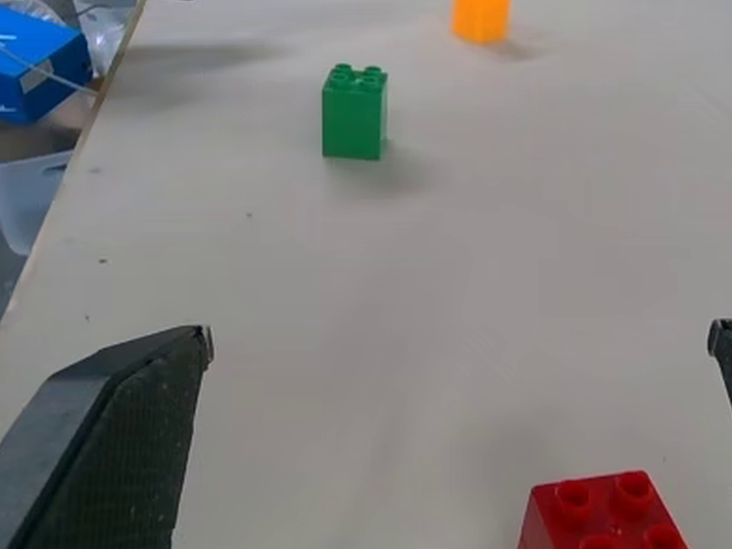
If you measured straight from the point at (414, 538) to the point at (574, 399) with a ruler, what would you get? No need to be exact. 79 mm
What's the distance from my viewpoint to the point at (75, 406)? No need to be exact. 73 mm
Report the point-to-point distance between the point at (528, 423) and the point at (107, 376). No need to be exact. 186 mm
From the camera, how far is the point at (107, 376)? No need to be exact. 78 mm
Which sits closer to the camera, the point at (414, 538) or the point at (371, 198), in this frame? the point at (414, 538)
